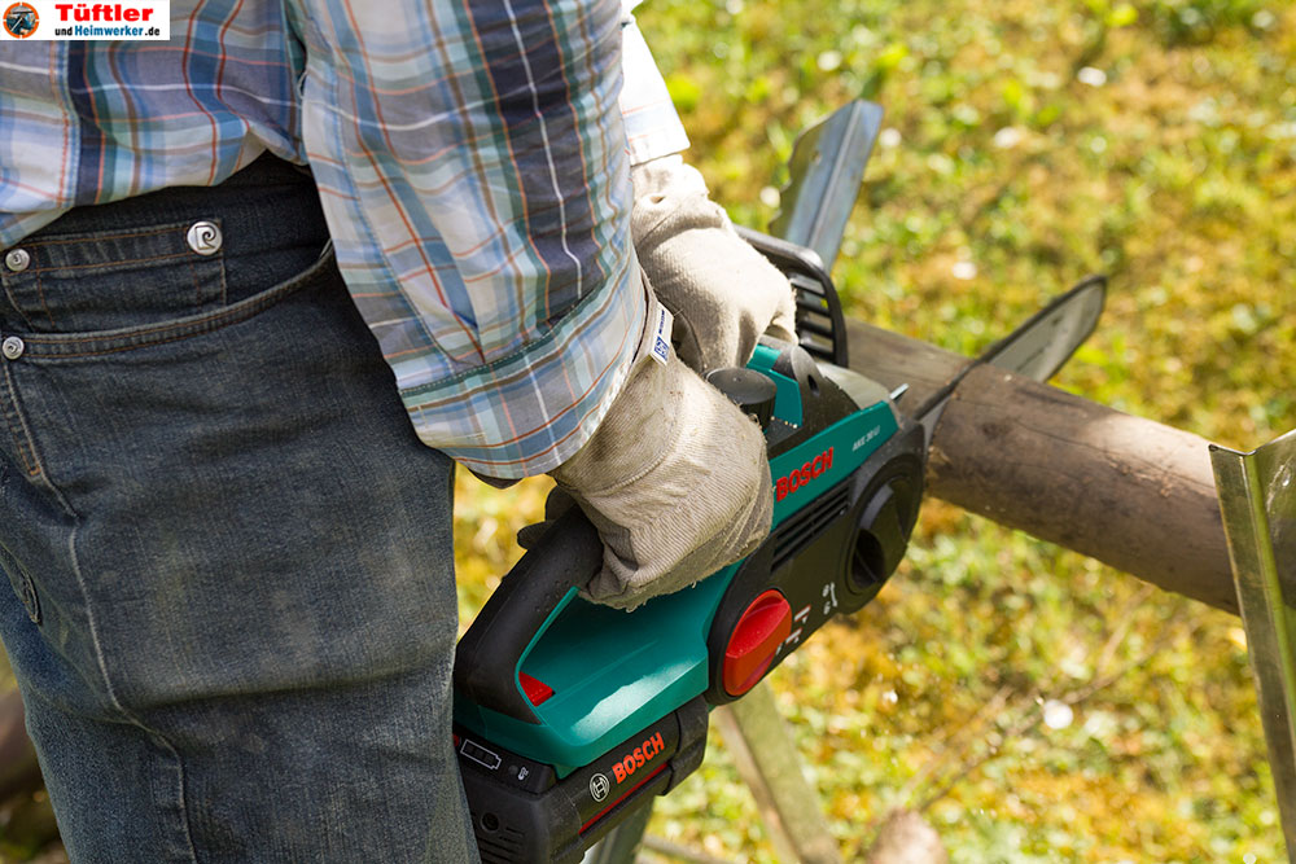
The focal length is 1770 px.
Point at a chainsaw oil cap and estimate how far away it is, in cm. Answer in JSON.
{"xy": [756, 641], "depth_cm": 93.1}
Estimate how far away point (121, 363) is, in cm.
71.2
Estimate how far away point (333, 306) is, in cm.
75.6
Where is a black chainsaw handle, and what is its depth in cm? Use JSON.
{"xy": [525, 613], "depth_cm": 84.2}
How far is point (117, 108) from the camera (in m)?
0.686
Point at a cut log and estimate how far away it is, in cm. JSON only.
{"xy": [1065, 469], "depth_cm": 111.8}
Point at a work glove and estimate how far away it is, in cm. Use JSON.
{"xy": [668, 485], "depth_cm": 81.8}
